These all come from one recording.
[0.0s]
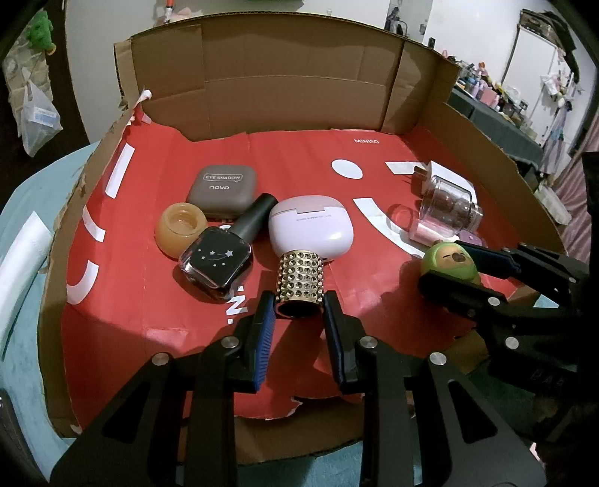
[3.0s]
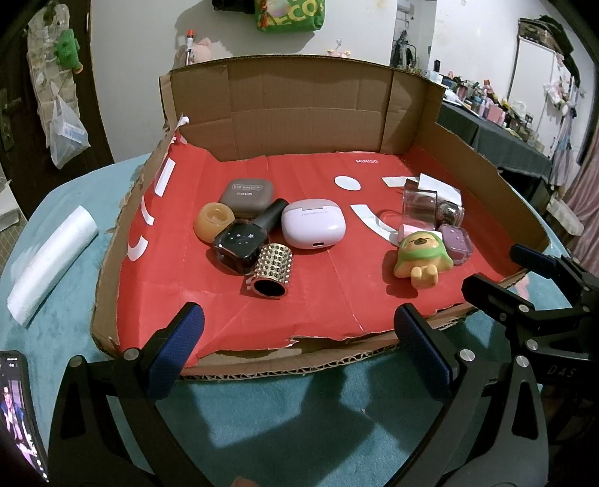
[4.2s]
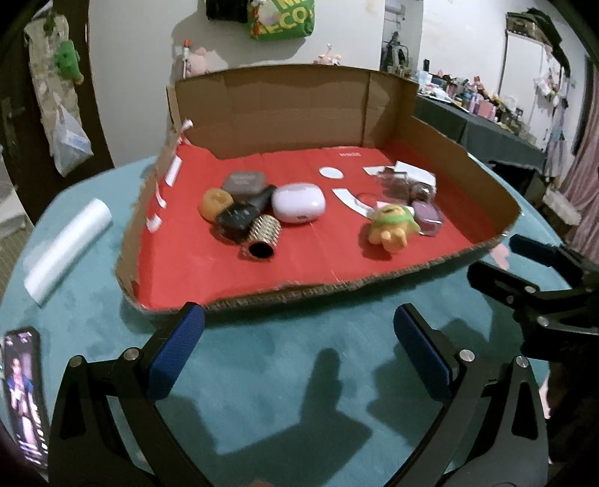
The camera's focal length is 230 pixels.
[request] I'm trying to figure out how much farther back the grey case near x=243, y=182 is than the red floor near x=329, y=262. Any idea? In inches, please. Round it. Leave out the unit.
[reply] 2
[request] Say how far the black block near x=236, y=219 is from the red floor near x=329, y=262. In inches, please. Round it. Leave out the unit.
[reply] 4
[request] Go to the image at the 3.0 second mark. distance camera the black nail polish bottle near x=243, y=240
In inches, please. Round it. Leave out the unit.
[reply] 7
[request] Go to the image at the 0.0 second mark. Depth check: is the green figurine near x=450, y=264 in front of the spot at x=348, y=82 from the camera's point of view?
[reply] Yes.
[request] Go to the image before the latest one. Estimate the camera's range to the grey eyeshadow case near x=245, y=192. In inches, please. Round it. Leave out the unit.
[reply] 8
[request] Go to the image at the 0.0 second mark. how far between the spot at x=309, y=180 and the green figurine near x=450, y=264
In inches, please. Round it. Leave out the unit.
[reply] 5
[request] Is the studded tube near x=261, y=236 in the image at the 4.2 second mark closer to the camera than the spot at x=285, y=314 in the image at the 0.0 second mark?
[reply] No.
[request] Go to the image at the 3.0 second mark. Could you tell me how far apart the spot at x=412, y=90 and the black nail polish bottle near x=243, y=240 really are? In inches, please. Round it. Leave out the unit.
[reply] 12
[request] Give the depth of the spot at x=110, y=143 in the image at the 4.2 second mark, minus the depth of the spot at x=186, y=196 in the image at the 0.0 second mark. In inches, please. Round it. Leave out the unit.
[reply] 34
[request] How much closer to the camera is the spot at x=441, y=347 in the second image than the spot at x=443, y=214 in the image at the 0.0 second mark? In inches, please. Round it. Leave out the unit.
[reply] 4
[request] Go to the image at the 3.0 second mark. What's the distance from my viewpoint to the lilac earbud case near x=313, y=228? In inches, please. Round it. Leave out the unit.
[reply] 7
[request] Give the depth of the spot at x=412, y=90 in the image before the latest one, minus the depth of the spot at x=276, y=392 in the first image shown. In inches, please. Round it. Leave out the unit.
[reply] 6
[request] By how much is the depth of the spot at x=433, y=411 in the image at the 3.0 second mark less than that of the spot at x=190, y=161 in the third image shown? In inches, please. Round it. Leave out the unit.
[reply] 6
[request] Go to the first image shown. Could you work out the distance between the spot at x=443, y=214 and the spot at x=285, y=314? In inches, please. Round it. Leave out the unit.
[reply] 6
